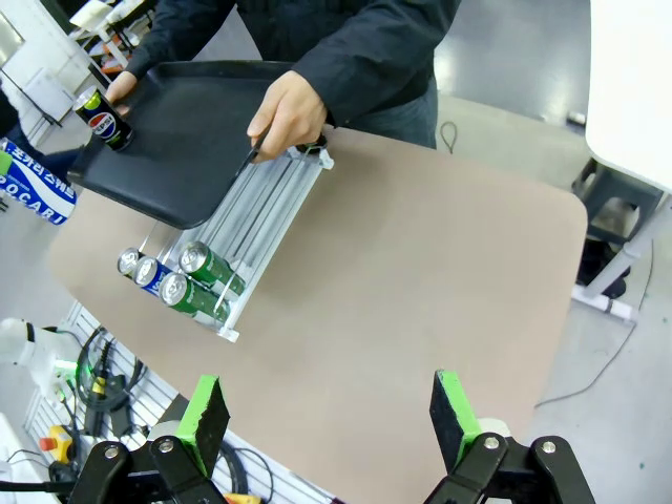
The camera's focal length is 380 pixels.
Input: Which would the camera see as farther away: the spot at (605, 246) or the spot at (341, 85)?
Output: spot at (605, 246)
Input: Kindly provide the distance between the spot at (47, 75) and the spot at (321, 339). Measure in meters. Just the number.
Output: 3.89
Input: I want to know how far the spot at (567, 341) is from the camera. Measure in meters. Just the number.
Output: 1.31
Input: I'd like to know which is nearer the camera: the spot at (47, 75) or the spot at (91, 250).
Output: spot at (91, 250)
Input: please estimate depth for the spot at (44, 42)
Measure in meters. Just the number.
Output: 2.47
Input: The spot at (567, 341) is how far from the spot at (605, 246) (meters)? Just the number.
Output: 0.45
